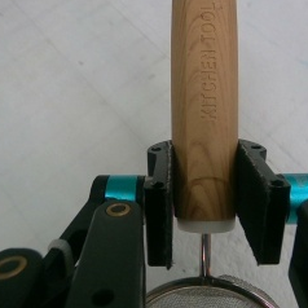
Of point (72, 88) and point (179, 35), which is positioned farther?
point (72, 88)

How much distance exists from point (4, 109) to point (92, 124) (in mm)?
51

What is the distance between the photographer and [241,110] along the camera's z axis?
158 mm

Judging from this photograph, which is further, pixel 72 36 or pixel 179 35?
pixel 72 36

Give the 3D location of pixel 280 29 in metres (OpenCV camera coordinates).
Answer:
(0.082, -0.081, 0.177)

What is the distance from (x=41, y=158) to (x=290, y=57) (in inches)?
6.23

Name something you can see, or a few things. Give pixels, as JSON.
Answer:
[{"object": "round fine-mesh bowl", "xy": [208, 295]}]

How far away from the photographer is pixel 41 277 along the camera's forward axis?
0.05 metres

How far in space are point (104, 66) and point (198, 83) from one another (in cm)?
9.6

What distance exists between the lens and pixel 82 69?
17.2cm

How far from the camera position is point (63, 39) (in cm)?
18.0

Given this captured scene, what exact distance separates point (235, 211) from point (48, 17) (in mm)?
172

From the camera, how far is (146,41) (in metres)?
0.18

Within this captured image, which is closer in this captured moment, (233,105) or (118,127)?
(233,105)

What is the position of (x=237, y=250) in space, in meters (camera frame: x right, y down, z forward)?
(0.040, 0.047, 0.133)

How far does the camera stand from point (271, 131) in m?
0.15

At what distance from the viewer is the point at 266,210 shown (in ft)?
0.23

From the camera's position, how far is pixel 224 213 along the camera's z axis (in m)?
0.09
